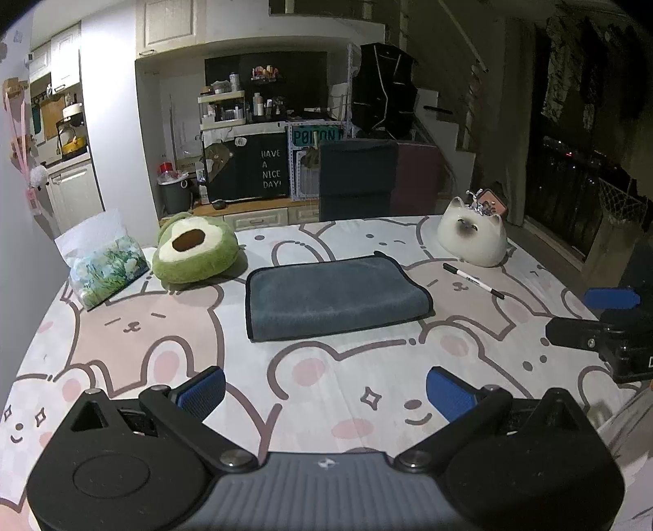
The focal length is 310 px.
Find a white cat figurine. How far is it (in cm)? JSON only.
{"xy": [472, 237], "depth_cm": 58.8}
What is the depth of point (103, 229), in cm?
50.0
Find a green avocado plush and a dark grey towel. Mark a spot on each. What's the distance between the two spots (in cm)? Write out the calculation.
Green avocado plush: at (196, 248), depth: about 50.4 cm
Dark grey towel: at (296, 301), depth: about 49.2 cm
Difference in the image plane: about 20.6 cm
Depth difference = 50.4 - 49.2 = 1.2 cm
Total distance = sqrt(difference in the image plane^2 + depth difference^2) = sqrt(20.6^2 + 1.2^2) = 20.6 cm
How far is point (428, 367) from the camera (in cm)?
40.7
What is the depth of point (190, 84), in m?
1.75
